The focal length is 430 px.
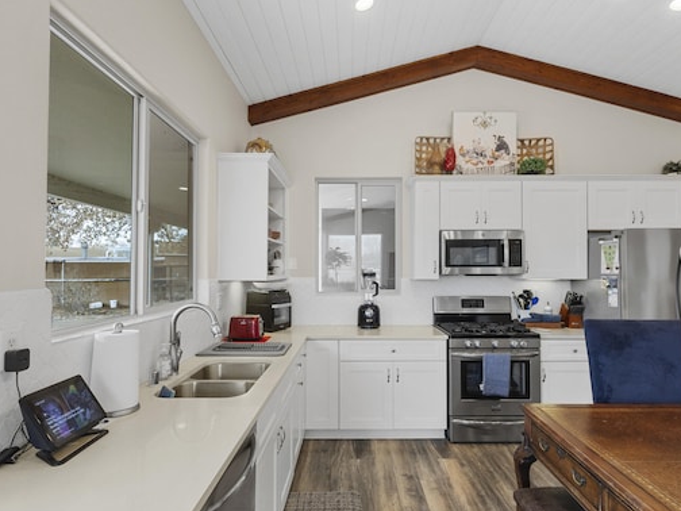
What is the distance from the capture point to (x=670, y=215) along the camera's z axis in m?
3.72

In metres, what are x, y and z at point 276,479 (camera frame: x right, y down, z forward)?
(-0.31, 1.08, 2.08)

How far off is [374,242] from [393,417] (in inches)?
64.5

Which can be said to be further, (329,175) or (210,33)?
(329,175)

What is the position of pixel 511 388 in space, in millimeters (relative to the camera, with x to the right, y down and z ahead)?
(1375, 1070, 3416)

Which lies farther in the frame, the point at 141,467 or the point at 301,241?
the point at 301,241

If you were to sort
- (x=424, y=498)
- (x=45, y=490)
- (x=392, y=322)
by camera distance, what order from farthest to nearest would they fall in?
1. (x=392, y=322)
2. (x=424, y=498)
3. (x=45, y=490)

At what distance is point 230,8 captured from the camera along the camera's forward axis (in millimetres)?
2637

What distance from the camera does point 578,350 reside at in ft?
11.3

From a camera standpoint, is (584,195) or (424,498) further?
(584,195)

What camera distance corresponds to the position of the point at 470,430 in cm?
339

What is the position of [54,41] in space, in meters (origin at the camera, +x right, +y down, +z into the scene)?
(-1.02, -0.76, 1.59)

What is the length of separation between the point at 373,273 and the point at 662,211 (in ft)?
8.54

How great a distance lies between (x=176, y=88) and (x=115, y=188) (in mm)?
734

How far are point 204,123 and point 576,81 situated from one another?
335cm

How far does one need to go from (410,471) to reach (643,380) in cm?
163

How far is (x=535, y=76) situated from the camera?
400 centimetres

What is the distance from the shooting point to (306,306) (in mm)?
4137

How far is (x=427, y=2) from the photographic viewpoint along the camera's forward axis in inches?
118

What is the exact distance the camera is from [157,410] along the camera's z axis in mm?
1638

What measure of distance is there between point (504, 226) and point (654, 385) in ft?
6.59

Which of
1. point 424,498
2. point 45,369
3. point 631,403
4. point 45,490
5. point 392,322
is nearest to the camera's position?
point 45,490

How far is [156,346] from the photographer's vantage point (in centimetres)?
218
